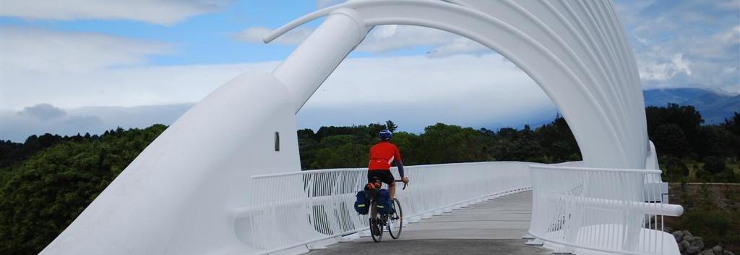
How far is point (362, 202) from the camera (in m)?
12.742
